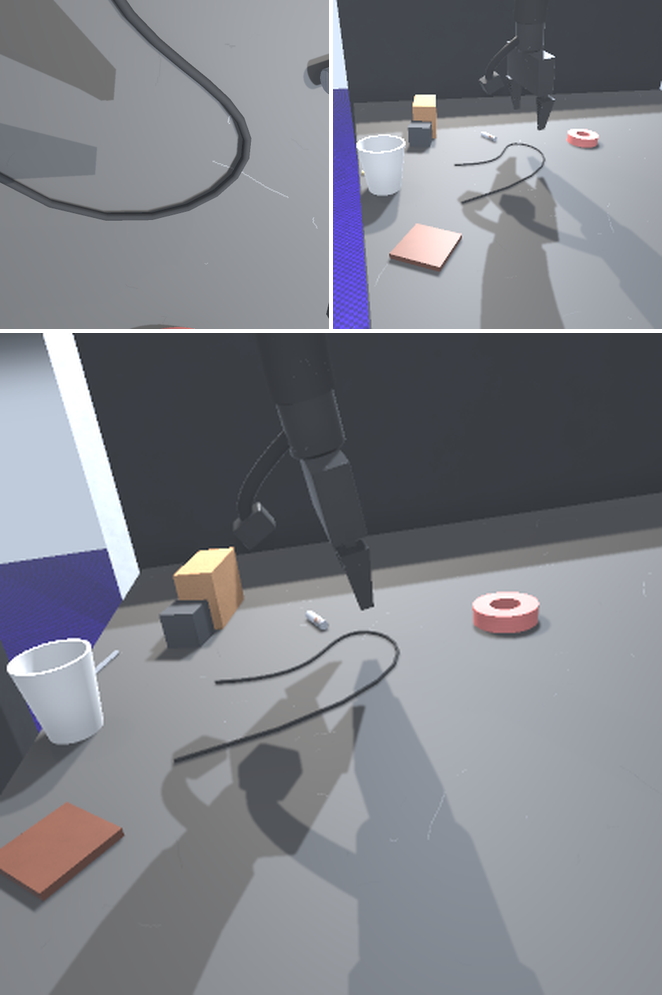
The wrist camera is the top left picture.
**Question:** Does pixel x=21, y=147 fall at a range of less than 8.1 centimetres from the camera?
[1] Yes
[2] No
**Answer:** [2] No

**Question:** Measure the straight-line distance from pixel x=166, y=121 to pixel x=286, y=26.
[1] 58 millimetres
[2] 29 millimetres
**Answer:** [1] 58 millimetres

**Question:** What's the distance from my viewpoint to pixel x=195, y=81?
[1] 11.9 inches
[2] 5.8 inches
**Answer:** [2] 5.8 inches

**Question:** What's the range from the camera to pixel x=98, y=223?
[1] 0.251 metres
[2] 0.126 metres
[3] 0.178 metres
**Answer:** [3] 0.178 metres

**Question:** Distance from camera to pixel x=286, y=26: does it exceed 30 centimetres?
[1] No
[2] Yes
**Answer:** [1] No

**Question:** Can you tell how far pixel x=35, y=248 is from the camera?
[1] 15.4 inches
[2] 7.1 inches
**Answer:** [2] 7.1 inches

